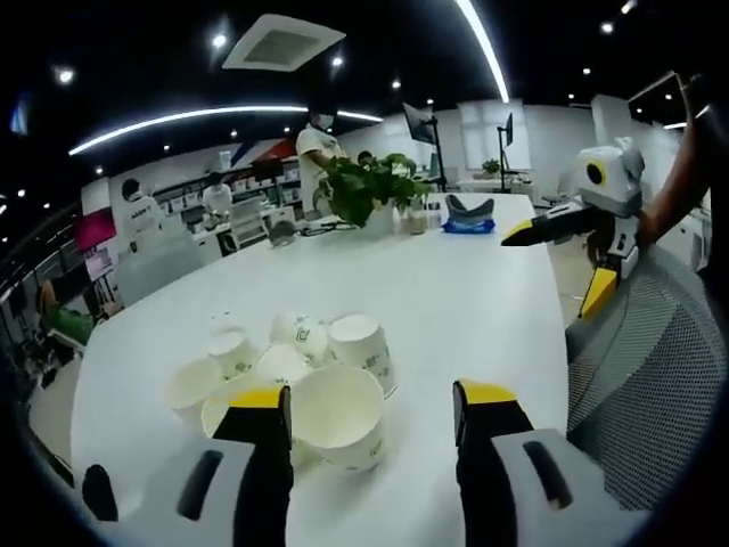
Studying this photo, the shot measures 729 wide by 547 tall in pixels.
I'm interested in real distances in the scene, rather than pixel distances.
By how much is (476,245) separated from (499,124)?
17.812ft

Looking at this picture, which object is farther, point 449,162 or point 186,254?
point 449,162

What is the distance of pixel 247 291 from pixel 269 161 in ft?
12.553

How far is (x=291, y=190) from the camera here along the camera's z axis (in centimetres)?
506.2

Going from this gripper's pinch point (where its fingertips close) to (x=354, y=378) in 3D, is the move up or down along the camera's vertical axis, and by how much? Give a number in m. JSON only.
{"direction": "down", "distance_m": 0.030}

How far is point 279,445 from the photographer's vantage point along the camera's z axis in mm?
64

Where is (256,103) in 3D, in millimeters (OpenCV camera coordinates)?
(-2044, -3054, 3181)

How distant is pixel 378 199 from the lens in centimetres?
78.3

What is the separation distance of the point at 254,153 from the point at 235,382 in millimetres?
6320

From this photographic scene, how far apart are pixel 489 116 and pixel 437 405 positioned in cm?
598.5

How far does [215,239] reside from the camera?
234.9 centimetres

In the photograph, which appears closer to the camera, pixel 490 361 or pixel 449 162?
pixel 490 361

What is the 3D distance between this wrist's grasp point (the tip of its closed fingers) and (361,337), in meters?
0.086

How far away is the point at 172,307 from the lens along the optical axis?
1.794ft

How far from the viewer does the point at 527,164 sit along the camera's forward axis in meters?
4.055

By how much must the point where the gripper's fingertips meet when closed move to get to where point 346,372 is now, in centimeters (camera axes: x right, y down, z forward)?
(-1.6, 2.6, 5.1)

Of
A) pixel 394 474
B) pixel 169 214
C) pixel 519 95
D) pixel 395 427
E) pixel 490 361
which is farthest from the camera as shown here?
pixel 519 95

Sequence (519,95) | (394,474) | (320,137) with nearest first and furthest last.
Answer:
(394,474), (320,137), (519,95)

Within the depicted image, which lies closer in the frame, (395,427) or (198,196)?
(395,427)

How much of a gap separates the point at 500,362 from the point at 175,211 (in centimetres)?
502.8

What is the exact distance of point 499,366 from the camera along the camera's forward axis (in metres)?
0.242

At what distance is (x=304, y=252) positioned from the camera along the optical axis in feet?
2.685

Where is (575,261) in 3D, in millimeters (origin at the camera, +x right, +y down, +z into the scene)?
(2374, -132, 2031)

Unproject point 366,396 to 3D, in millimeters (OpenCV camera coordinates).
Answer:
(-3, 88, 157)

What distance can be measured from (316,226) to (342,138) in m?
5.956

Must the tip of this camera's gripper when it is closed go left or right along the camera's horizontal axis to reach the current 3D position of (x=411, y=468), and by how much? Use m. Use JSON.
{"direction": "right", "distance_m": 0.038}

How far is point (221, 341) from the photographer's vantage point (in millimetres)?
226
